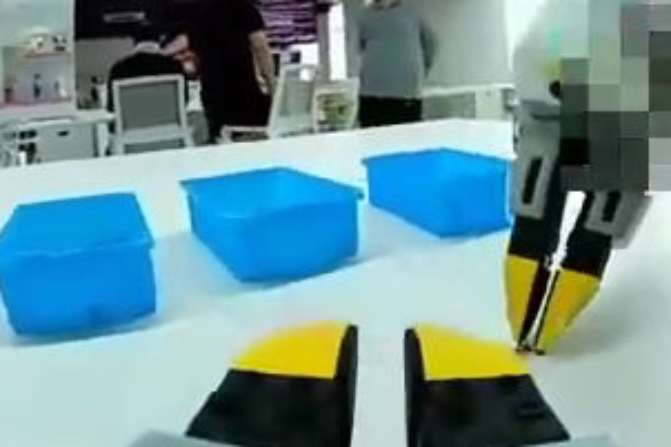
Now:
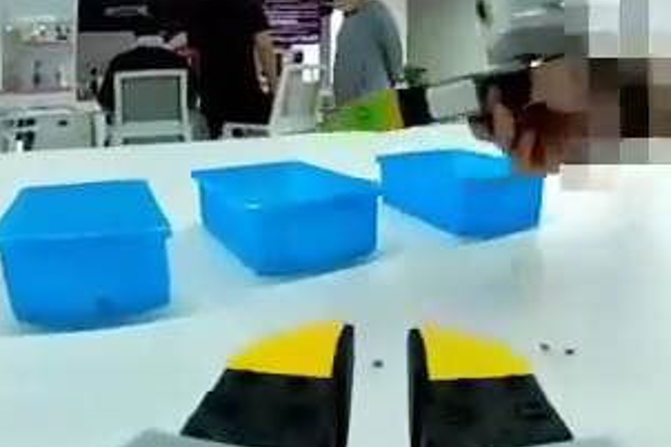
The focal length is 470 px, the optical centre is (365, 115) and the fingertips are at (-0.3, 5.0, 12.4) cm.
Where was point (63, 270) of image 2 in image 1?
[56, 283]
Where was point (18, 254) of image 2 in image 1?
[13, 271]
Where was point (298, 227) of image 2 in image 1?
[283, 233]
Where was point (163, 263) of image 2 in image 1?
[149, 274]
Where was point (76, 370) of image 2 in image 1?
[70, 377]
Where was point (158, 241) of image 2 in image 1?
[144, 252]
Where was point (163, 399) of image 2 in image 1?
[160, 402]
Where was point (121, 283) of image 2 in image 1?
[110, 294]
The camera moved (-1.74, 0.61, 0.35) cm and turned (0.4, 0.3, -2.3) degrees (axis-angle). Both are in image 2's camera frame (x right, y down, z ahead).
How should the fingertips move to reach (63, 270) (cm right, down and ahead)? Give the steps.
Same point in image 1: (56, 283)
Lens distortion: too large to triangulate
Estimated depth ≈ 22.5 cm
Right of the camera ≈ -17.9 cm
Down from the camera ≈ 9.1 cm
From the fingertips = (right, down, depth) - fingertips = (-17.9, 9.1, 22.5) - (-0.3, 5.0, 12.4) = (-17.6, 4.1, 10.1) cm
Would closing now pinch that exact spot? no
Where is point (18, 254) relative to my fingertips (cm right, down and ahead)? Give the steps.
Same point in image 1: (13, 271)
Lens distortion: too large to triangulate
Estimated depth ≈ 21.0 cm
Right of the camera ≈ -20.2 cm
Down from the camera ≈ 8.1 cm
From the fingertips = (right, down, depth) - fingertips = (-20.2, 8.1, 21.0) - (-0.3, 5.0, 12.4) = (-19.9, 3.1, 8.6) cm
Would closing now pinch that exact spot? no
